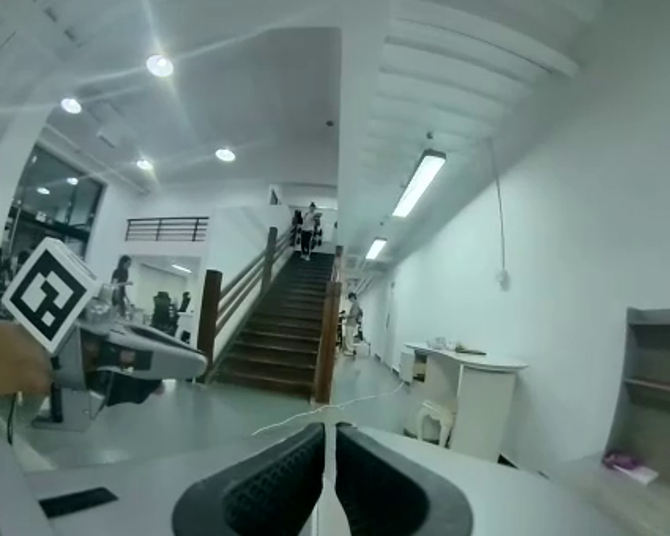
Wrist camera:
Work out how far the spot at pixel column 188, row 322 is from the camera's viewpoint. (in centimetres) 258.5 cm
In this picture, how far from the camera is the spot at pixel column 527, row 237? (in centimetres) 138.3 cm
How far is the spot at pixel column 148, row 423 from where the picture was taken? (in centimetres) 123.8 cm
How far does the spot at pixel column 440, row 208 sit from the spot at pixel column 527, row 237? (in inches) 67.5 in
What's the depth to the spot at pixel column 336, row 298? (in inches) 99.6 in
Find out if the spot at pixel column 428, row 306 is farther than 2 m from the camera Yes
